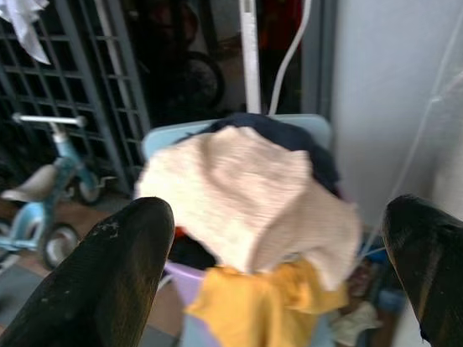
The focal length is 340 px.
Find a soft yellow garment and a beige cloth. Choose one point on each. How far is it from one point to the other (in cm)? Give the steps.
Soft yellow garment: pixel (262, 316), depth ≈ 40.4 cm
Beige cloth: pixel (245, 194), depth ≈ 36.5 cm
Offset across the image ≈ 14.4 cm
Depth offset = 40.4 - 36.5 = 3.9 cm
Total distance = sqrt(offset across the image^2 + depth offset^2) = sqrt(14.4^2 + 3.9^2) = 14.9 cm
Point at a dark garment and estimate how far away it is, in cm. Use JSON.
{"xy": [292, 137], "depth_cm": 46.9}
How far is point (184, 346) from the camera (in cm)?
68.9
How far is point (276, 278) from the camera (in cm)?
38.7
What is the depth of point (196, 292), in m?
0.448
